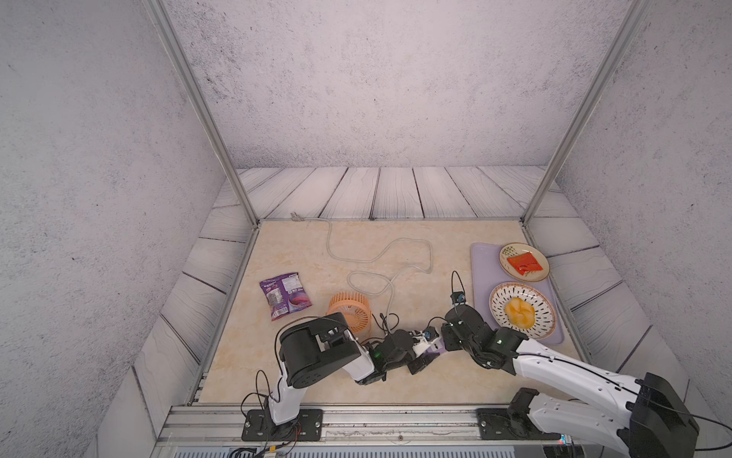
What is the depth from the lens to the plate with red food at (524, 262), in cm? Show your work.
Real size ≈ 17.5 cm
Edges: (500, 262), (549, 262)
Apparent size = 549 - 500 = 49 px
Focal length ≈ 290 px
Distance = focal length × real size / apparent size = 290 × 17.5 / 49 = 103.6 cm
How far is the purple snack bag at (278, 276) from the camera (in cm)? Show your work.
Real size ≈ 13.4 cm
Edges: (259, 281), (297, 271)
Apparent size = √((297 - 259)² + (281 - 271)²) = 39 px
Distance = focal length × real size / apparent size = 290 × 13.4 / 39 = 99.6 cm
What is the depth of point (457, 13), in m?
0.735
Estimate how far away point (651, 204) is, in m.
0.708
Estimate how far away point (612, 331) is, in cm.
83.2
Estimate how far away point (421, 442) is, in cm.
72.7
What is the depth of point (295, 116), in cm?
93.8
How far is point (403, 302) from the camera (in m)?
0.989
